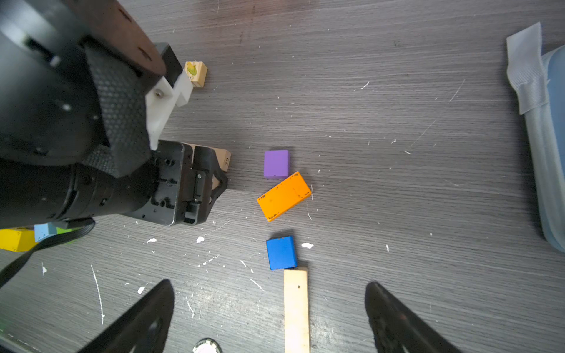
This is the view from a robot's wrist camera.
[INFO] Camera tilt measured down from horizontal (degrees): 75
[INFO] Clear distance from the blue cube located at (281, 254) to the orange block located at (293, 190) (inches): 0.7
